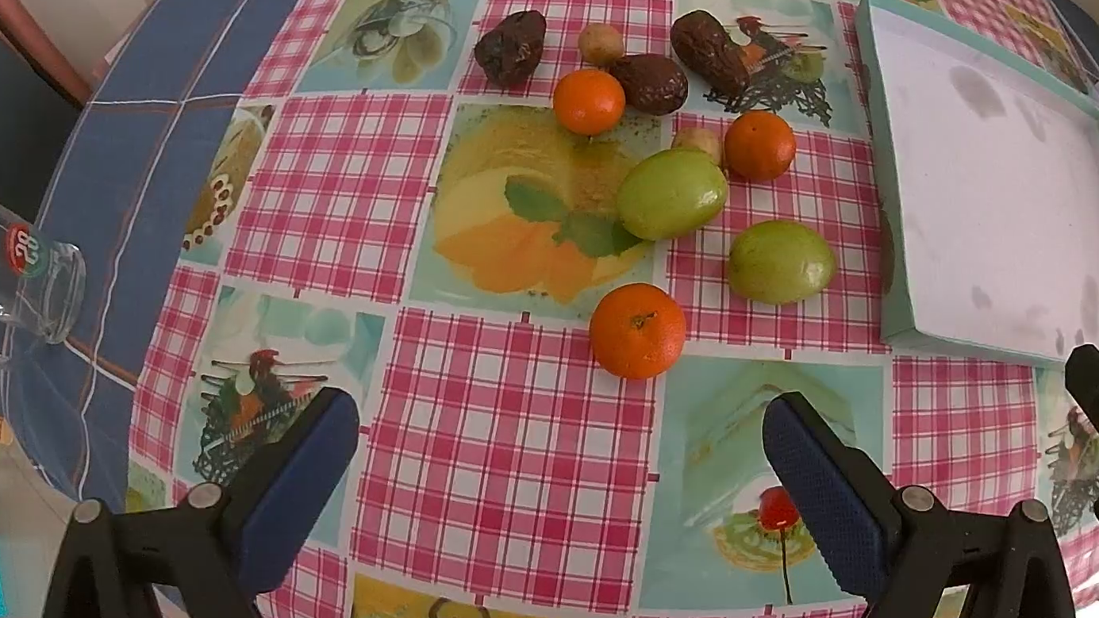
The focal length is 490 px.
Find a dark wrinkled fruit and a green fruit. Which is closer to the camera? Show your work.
Dark wrinkled fruit: pixel (510, 50), depth ≈ 24.2 cm
Green fruit: pixel (674, 190), depth ≈ 20.1 cm
Comparison: 20.1 < 24.2
Closer to the camera: green fruit
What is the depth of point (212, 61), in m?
0.309
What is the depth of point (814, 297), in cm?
21.1
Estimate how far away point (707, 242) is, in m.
0.226
